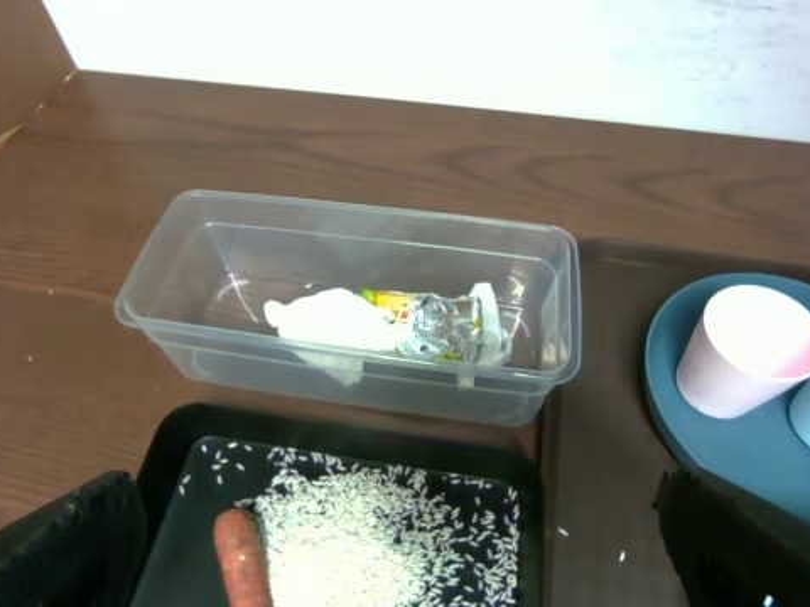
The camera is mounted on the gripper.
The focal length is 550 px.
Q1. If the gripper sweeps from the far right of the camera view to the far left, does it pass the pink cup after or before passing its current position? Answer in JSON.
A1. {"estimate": "before"}

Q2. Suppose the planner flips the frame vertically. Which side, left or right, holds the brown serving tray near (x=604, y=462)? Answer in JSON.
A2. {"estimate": "right"}

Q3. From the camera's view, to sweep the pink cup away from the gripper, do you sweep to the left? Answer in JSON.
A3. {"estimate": "no"}

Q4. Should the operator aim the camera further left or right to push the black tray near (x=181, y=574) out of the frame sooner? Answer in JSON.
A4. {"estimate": "right"}

